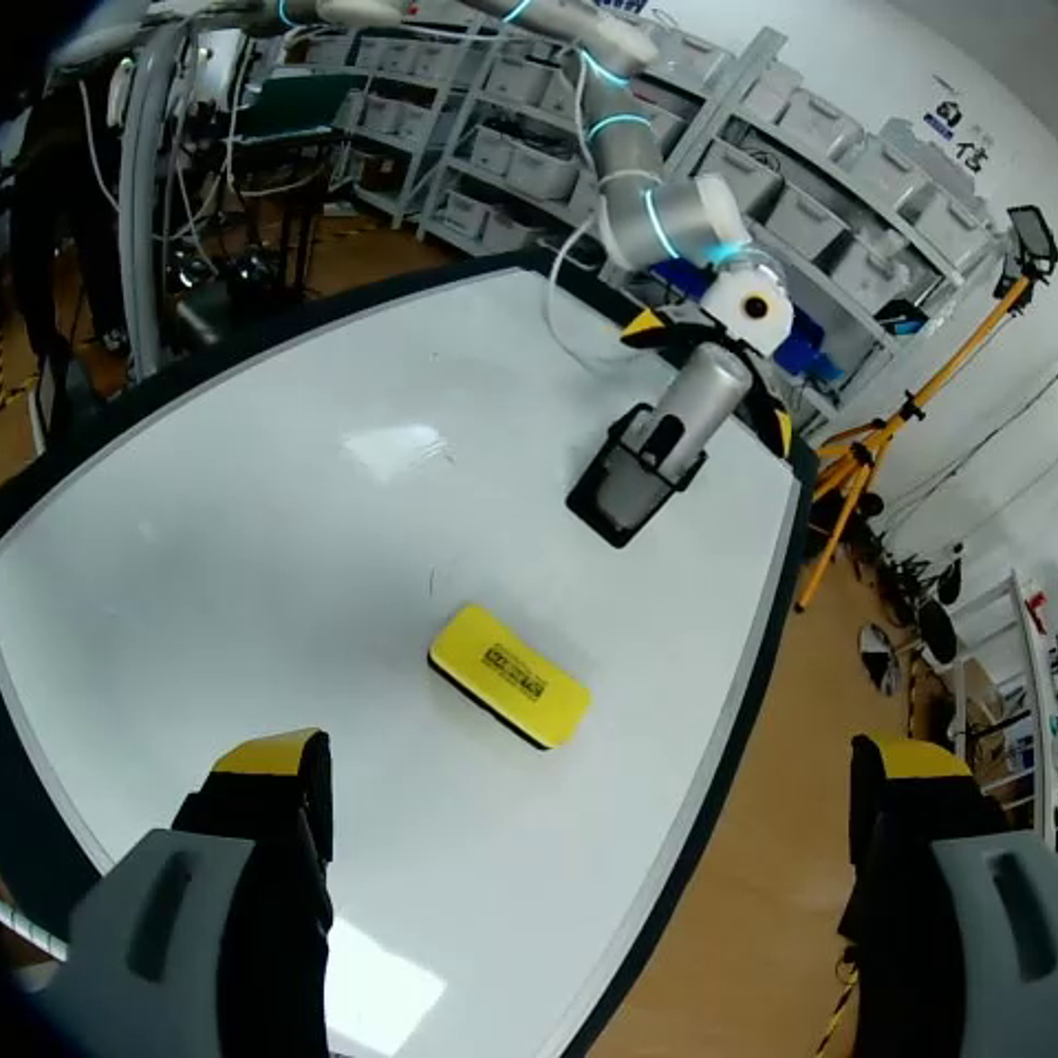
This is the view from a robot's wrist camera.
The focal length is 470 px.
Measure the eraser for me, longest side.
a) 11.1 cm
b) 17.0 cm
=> a
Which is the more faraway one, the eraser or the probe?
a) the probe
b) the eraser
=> a
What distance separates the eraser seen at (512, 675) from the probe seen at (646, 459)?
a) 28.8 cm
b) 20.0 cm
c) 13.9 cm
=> b
